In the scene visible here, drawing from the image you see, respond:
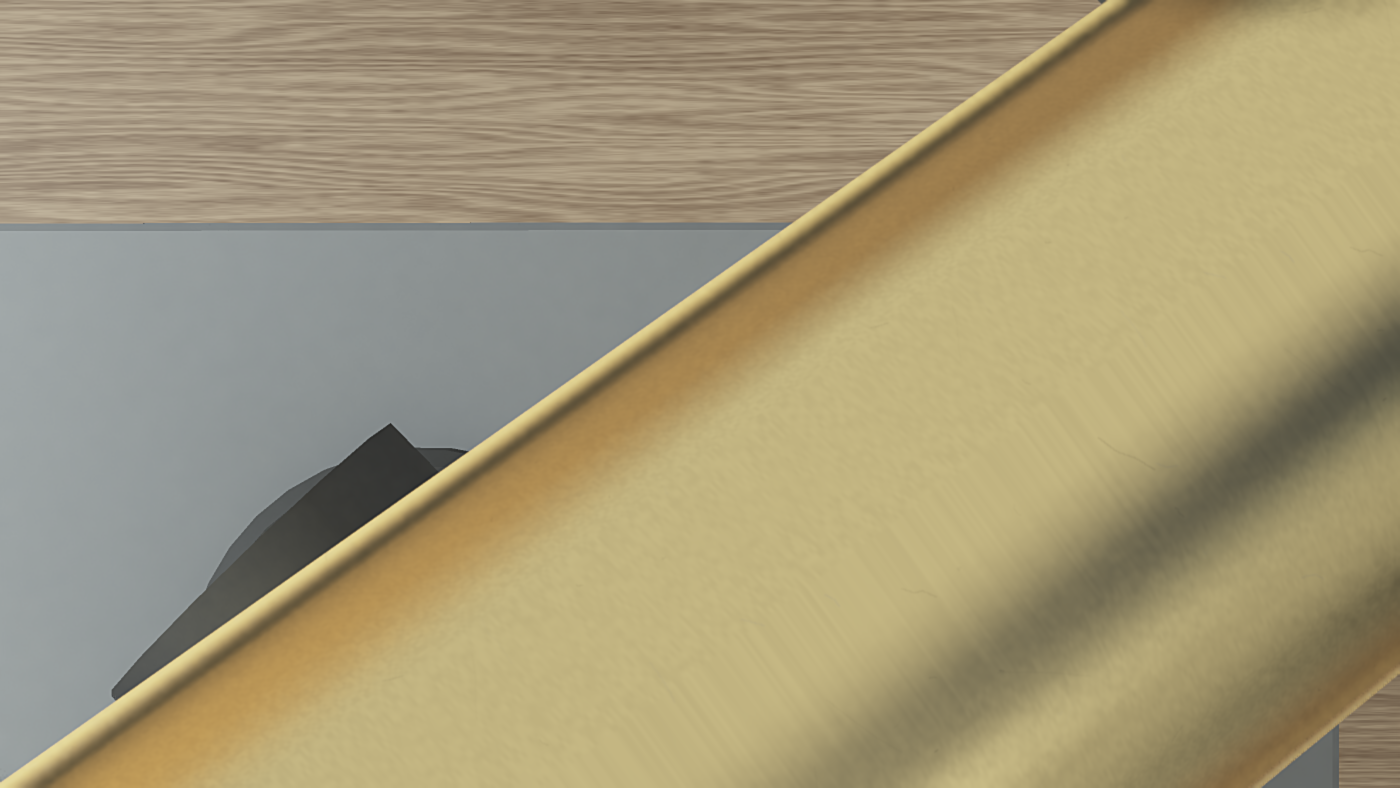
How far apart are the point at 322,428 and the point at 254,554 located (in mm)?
147

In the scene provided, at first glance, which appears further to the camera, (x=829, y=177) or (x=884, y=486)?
(x=829, y=177)

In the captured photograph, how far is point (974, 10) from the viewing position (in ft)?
5.740

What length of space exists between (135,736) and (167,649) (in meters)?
0.513

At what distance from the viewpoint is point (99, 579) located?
3.130 ft

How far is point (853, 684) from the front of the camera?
307 mm

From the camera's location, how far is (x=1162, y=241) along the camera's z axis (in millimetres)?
326

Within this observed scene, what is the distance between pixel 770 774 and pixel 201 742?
0.150ft

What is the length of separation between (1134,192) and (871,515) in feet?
0.132

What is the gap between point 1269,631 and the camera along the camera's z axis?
324mm

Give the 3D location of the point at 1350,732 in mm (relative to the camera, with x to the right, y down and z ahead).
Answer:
(300, 156, 1750)

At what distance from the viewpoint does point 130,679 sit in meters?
0.826

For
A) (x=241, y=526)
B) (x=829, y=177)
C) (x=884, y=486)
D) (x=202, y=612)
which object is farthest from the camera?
(x=829, y=177)

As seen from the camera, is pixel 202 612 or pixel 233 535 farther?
pixel 233 535

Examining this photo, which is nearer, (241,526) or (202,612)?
(202,612)

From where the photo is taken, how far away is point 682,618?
0.306 m

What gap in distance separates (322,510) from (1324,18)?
0.499m

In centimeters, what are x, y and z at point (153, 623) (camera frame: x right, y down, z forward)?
(-13.7, 5.8, 95.4)

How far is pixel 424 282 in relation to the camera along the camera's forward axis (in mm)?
954

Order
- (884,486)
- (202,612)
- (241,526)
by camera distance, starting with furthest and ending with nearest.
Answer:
(241,526)
(202,612)
(884,486)

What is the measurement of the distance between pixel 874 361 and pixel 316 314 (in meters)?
0.644

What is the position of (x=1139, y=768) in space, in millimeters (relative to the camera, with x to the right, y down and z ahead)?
(37, 32, 320)

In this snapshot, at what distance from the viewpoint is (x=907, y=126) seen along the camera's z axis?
175.0cm
